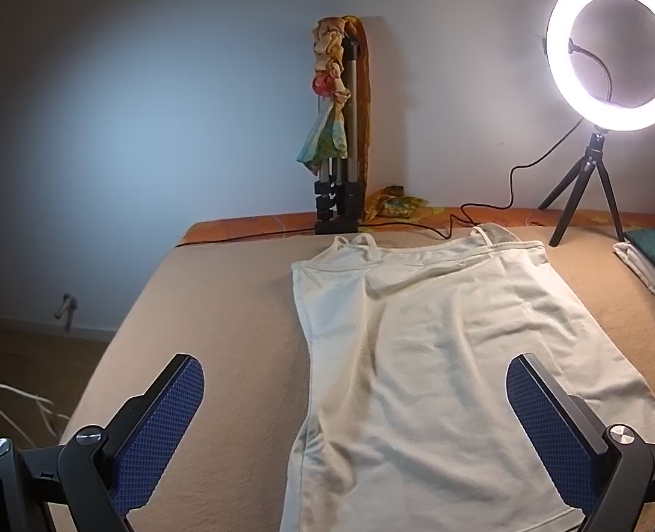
Is the separation between the spot at <76, 419> and the camera under 20 centimetres? Yes or no?
No

camera to the spot at <369, 124> distance pls
I need it in cm. Round it.
49

how far away is the tan blanket at <218, 321> from the spot at <182, 72>
I need it in cm. Round it.
39

